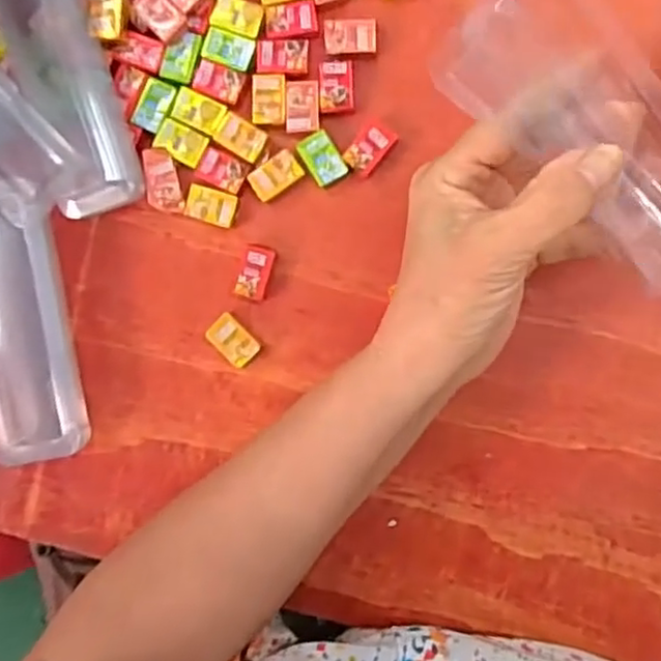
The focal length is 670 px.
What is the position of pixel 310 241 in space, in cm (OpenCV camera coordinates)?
(-0.9, -4.6, 34.3)

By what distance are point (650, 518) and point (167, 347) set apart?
0.840 feet

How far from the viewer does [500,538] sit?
0.34m

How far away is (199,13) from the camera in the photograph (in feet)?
1.09

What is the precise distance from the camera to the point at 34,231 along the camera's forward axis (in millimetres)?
343

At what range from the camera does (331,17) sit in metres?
0.33

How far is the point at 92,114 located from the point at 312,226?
0.12 m

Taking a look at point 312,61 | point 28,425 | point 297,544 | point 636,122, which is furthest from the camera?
point 28,425

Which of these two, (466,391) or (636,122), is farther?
(466,391)

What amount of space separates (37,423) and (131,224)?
0.12 metres

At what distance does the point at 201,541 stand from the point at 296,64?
226 millimetres

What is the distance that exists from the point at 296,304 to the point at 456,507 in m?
0.13

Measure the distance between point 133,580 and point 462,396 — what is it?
6.71 inches

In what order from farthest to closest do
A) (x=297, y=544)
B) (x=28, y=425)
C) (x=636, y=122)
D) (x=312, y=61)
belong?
(x=28, y=425)
(x=312, y=61)
(x=297, y=544)
(x=636, y=122)

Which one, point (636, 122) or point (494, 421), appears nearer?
point (636, 122)

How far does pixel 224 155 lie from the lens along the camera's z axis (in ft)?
1.12

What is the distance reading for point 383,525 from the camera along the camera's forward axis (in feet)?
1.14

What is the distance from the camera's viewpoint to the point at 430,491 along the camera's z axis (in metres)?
0.34

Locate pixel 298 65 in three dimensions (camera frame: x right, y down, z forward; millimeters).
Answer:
(-15, -133, 331)

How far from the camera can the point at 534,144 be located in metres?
0.25

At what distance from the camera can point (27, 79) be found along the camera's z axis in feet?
1.12

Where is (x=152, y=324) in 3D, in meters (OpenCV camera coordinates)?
(-0.091, -0.004, 0.361)
